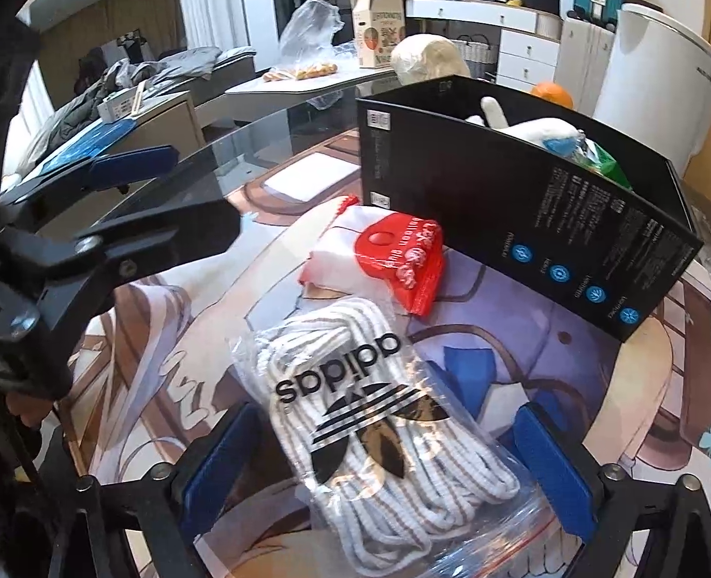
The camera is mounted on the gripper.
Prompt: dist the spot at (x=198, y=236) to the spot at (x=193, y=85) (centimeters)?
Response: 181.5 cm

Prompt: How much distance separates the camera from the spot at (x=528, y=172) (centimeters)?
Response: 11.1 cm

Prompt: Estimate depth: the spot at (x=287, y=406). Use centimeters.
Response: 9.5 cm

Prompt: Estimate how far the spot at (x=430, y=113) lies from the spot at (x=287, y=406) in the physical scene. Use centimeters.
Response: 13.2 cm

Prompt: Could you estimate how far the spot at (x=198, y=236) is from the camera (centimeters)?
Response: 8.5 cm

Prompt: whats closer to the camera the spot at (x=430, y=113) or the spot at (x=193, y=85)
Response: the spot at (x=430, y=113)

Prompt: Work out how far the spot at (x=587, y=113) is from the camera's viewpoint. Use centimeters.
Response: 120.6 cm

